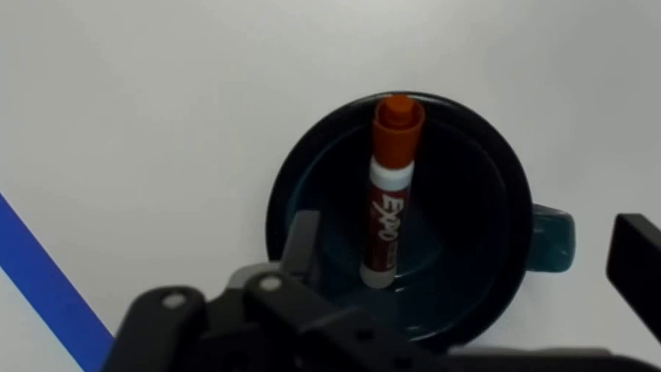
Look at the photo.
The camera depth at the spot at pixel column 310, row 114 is 290 mm.
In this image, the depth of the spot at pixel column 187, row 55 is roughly 288 mm.
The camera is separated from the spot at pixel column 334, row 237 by 281 mm.
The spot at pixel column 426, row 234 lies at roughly 282 mm from the camera.
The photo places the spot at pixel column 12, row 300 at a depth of 301 mm.
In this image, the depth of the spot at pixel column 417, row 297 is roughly 256 mm.
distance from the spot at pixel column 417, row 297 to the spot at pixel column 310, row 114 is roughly 111 mm
